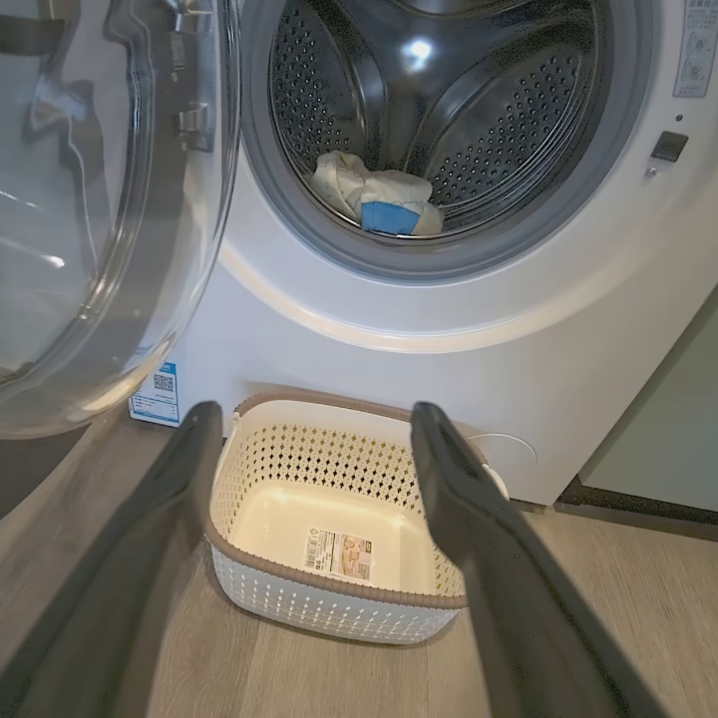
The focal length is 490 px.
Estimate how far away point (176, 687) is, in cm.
46.0
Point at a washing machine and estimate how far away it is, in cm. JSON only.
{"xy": [605, 123], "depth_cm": 38.3}
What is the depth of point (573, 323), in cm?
47.8
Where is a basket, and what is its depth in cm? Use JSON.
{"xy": [340, 527], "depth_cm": 61.2}
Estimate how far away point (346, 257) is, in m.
0.49
